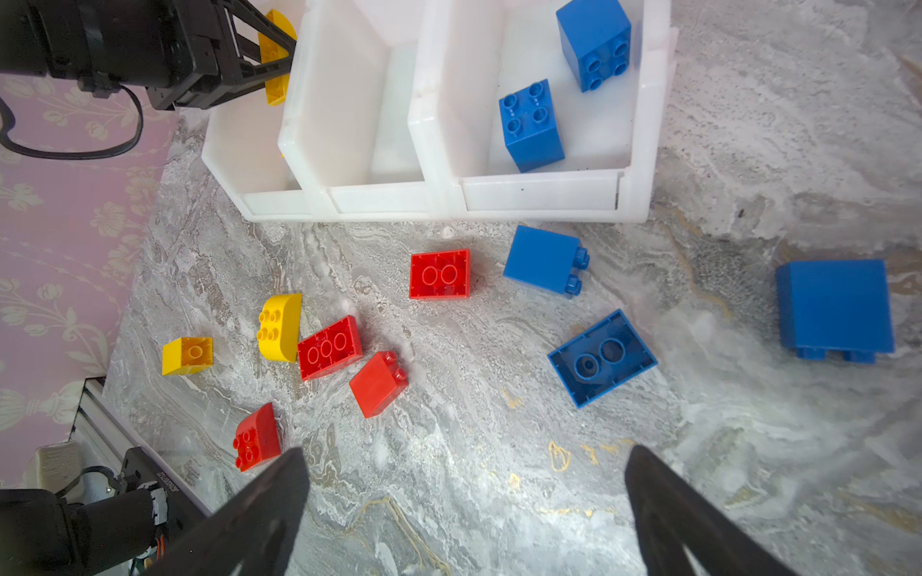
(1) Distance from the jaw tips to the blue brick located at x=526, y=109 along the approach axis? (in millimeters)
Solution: Still 161 millimeters.
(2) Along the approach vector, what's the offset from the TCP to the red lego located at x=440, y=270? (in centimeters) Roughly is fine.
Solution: 15 centimeters forward.
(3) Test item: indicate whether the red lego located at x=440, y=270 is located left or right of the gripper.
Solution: Left.
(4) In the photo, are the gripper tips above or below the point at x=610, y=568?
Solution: The gripper tips appear above the point at x=610, y=568 in the photo.
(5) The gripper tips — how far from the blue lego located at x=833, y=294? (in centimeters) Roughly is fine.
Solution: I'd put it at 18 centimeters.
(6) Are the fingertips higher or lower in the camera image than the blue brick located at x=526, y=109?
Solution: In the camera image, the fingertips appear lower than the blue brick located at x=526, y=109.
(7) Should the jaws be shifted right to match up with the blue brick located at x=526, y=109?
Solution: yep
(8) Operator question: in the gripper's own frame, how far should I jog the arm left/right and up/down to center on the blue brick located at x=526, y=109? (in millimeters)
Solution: Go 42 millimeters right and 86 millimeters up.
